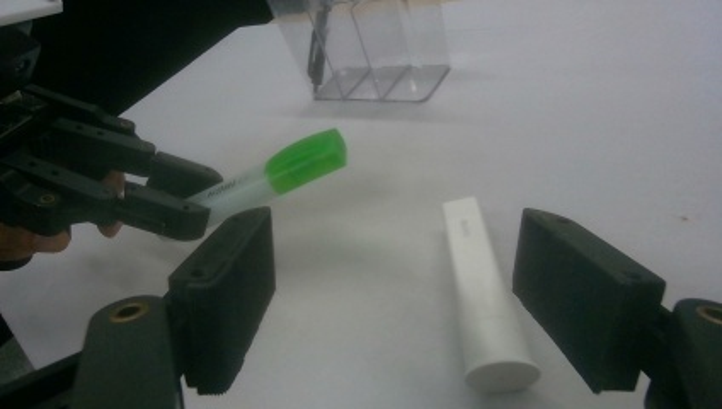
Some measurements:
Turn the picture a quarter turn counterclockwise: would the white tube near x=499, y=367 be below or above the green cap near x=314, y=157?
Above.
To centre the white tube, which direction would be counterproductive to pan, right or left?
Left.
